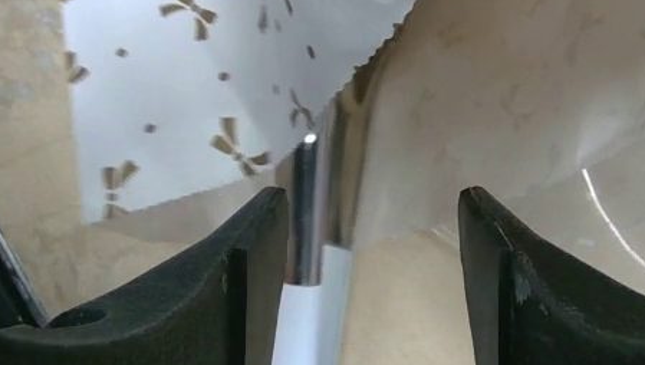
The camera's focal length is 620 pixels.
- range to the spot at column 585, row 308: 3.0 inches.
- farther from camera (the spot at column 428, row 253 vs the spot at column 552, row 347): The spot at column 428, row 253.
- the spot at column 631, row 176 z-depth: 11.2 inches.
- depth at the spot at column 0, row 247: 12.9 inches.
